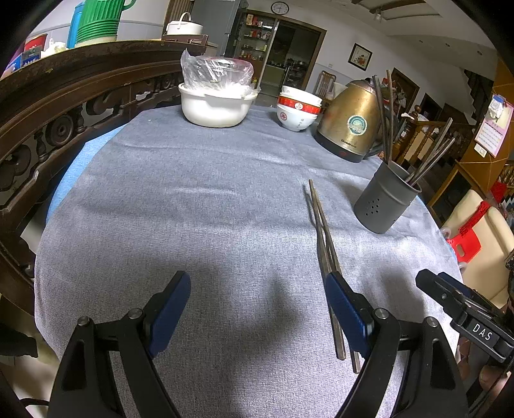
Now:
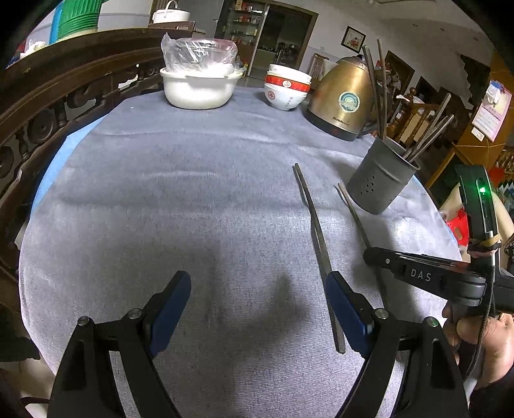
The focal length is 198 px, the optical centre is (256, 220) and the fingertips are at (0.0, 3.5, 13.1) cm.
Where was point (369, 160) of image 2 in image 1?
[375, 183]
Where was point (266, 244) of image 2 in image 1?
[282, 259]
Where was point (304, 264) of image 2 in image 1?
[315, 278]
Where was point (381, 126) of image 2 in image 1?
[387, 151]
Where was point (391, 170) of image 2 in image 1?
[394, 193]
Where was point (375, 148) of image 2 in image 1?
[381, 172]
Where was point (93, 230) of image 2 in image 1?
[116, 237]
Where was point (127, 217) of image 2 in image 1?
[152, 227]
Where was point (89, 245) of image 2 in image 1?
[113, 251]
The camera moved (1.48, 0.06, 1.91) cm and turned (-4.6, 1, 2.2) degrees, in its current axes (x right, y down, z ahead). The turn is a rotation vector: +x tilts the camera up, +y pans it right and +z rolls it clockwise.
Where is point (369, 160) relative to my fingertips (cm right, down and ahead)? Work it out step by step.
In image 1: (375, 183)
Lens distortion: too large to triangulate
Depth by eye ≈ 22.6 cm
Right of the camera ≈ 15.3 cm
Down from the camera ≈ -8.0 cm
From the fingertips = (right, down, depth) - fingertips = (15.3, -8.0, 22.6) - (0.0, 3.5, 13.1) = (15.3, -11.5, 9.5) cm
Between the fingers? no
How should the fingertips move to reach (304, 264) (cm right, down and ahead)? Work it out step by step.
In image 1: (315, 278)
Lens distortion: small
Without the rotation = (315, 278) rotated by (4.6, -1, -2.2) degrees = (312, 259)
Parallax in x = 312 - 304 = 8 px, too small to triangulate
Depth by eye ≈ 17.7 cm
Right of the camera ≈ 4.5 cm
Down from the camera ≈ 4.1 cm
From the fingertips = (right, down, depth) - fingertips = (4.5, 4.1, 17.7) - (0.0, 3.5, 13.1) = (4.5, 0.6, 4.6) cm
Between the fingers? no
